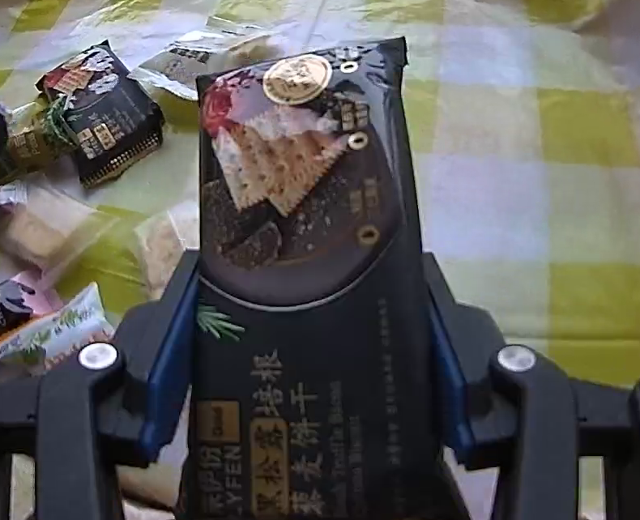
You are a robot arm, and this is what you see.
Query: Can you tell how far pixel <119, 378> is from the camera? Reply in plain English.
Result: It's roughly 81 mm from the lens.
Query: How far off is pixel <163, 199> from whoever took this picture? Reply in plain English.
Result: Roughly 247 mm from the viewpoint.
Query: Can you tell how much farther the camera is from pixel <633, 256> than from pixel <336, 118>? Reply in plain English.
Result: Approximately 75 mm.
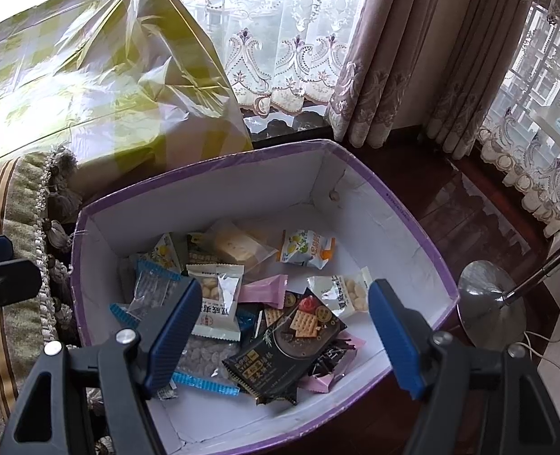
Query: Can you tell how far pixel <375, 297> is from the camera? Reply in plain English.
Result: It's roughly 108 mm from the lens.
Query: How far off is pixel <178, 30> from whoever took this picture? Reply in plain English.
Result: Roughly 304 mm from the viewpoint.
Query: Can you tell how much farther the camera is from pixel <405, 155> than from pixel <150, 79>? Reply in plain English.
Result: Approximately 1133 mm.
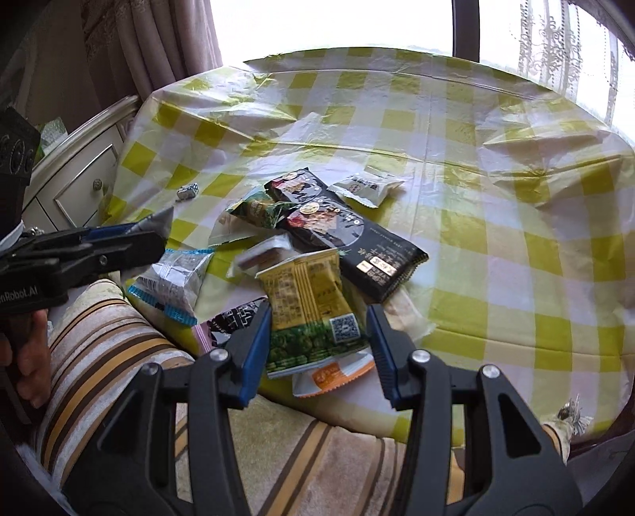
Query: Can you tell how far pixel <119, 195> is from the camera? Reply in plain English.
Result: It's roughly 329 mm from the lens.
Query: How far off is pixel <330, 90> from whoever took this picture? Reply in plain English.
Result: Roughly 435 mm from the viewpoint.
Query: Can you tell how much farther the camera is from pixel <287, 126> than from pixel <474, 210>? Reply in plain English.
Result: Approximately 181 mm.
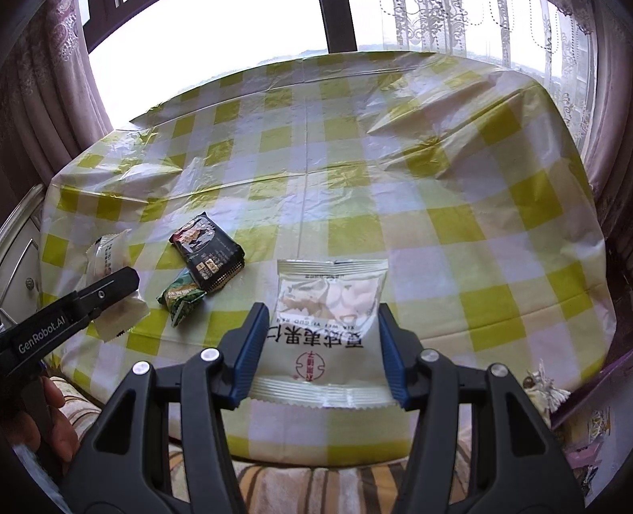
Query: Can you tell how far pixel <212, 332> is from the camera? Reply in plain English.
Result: It's roughly 203 mm from the lens.
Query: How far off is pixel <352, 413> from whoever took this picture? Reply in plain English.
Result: Roughly 143 mm from the viewpoint.
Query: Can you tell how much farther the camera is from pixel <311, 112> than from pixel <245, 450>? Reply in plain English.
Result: Approximately 255 mm.
